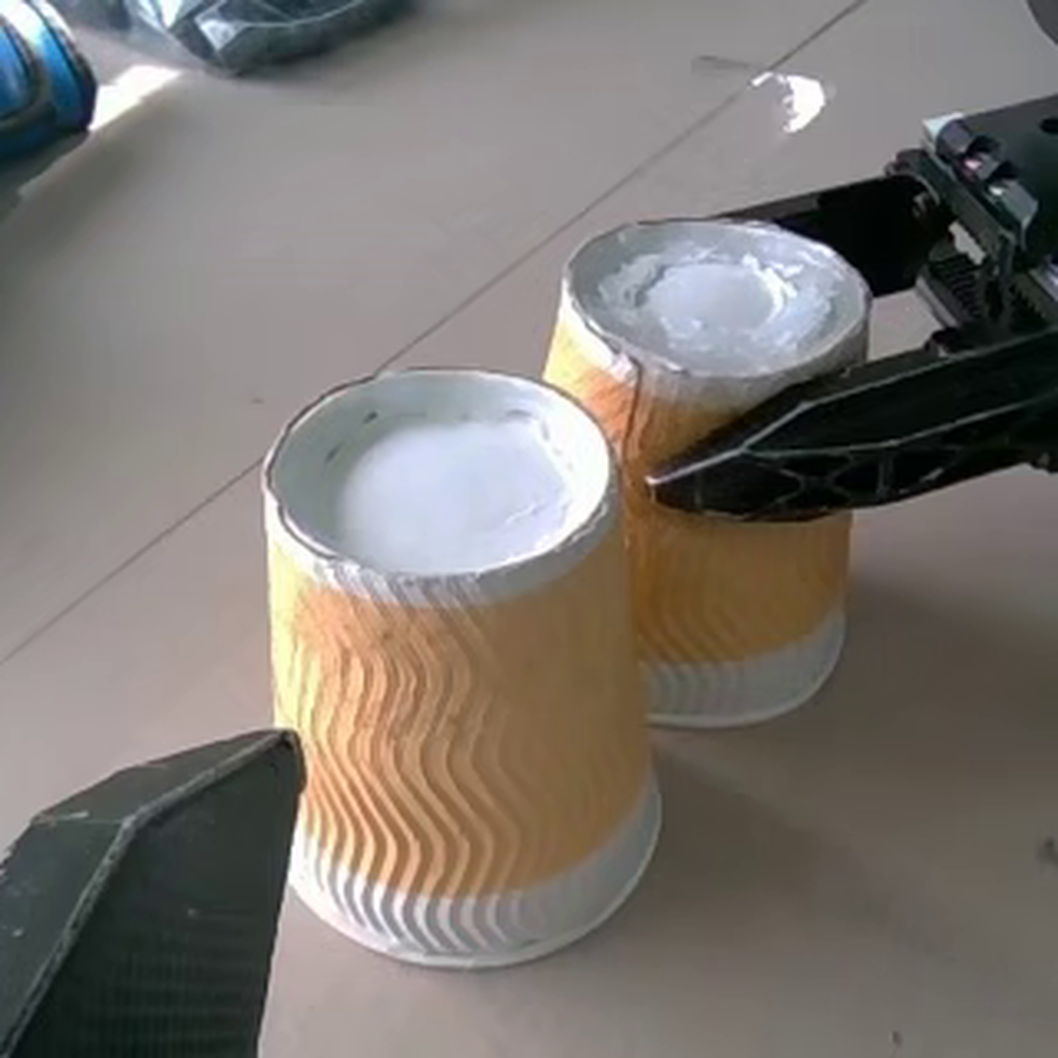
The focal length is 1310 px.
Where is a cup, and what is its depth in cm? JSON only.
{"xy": [457, 686], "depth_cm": 19.3}
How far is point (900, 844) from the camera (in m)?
0.25
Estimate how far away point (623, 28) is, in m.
0.51
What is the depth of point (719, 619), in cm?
25.5
